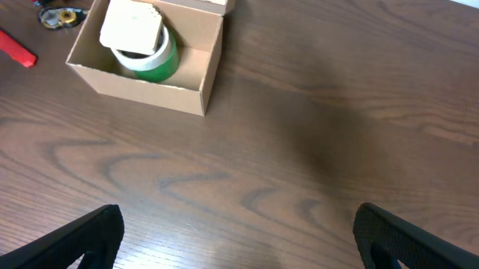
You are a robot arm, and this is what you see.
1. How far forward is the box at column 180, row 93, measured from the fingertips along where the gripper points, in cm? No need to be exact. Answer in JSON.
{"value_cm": 26}
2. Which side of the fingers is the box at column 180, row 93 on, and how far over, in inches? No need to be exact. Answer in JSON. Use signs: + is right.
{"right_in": -3}
